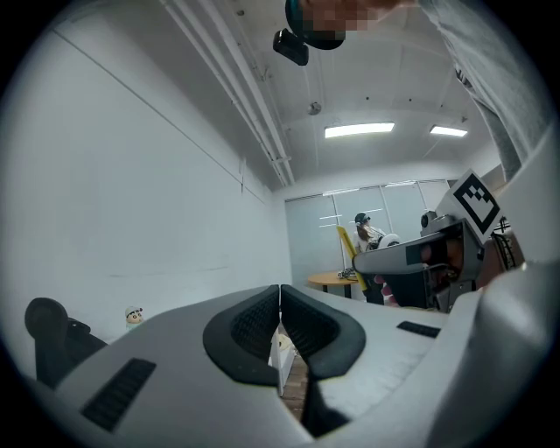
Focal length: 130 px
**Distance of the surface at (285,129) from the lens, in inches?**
around 87.3in

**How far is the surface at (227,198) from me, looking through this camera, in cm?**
around 133.9cm

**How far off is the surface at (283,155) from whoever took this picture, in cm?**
around 197.9cm

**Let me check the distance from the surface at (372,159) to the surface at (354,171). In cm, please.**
around 54.1cm

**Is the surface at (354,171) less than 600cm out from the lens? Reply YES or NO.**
YES

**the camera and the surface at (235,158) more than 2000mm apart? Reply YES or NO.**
NO

